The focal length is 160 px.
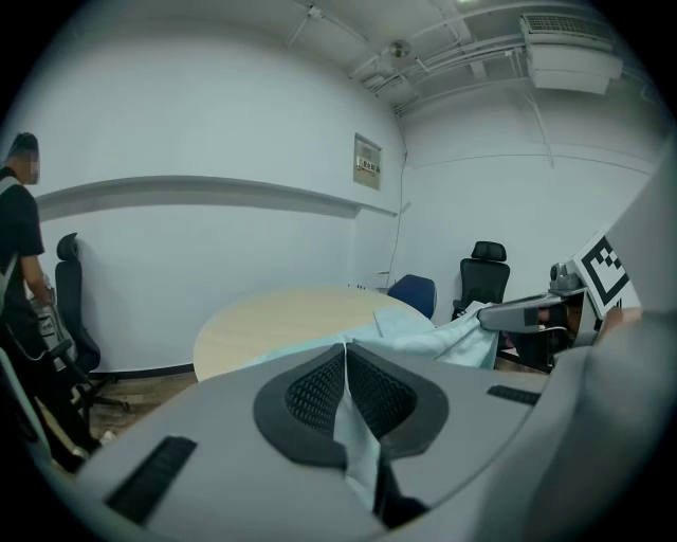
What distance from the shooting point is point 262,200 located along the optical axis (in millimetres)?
1100

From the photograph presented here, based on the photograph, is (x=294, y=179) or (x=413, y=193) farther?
(x=413, y=193)

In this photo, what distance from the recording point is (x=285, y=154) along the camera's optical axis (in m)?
0.98

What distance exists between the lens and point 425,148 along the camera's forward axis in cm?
158.6

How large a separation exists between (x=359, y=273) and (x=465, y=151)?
6.132 feet

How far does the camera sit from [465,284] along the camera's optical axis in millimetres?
1320

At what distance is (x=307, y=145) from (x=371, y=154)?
818mm

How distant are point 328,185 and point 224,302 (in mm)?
1251

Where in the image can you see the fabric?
(355, 423)

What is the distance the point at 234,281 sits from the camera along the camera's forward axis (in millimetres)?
1069

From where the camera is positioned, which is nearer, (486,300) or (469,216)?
(486,300)

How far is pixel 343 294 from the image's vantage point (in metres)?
0.96

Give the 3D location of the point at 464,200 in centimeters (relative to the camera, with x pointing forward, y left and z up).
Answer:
(138.4, -134.0, 73.1)

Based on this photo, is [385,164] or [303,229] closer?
[303,229]

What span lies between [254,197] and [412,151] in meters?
2.01

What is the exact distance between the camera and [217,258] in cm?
96.8

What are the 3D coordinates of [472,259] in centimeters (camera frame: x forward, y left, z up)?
(131.4, -130.4, 8.5)

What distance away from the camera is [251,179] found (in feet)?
2.91
